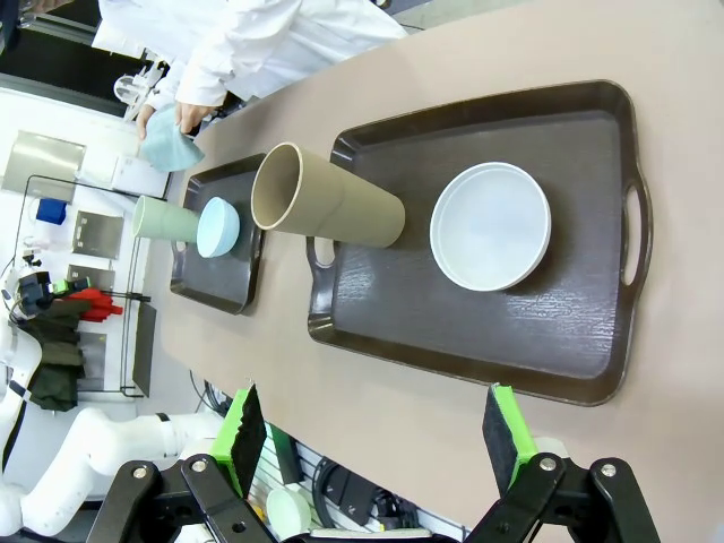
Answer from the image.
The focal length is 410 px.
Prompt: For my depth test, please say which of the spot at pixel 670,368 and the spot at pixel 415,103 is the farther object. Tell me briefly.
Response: The spot at pixel 415,103, by depth.

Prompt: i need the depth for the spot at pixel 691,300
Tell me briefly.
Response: Around 25 cm.

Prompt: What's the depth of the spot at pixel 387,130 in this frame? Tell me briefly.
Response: 52 cm, roughly.

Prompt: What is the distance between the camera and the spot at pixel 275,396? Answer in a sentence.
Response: Its depth is about 73 cm.

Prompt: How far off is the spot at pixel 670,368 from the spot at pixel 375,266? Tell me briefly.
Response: roughly 39 cm

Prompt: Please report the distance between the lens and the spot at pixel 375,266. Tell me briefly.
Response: About 56 cm from the camera.

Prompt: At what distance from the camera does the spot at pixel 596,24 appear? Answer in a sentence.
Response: It's 31 cm away.

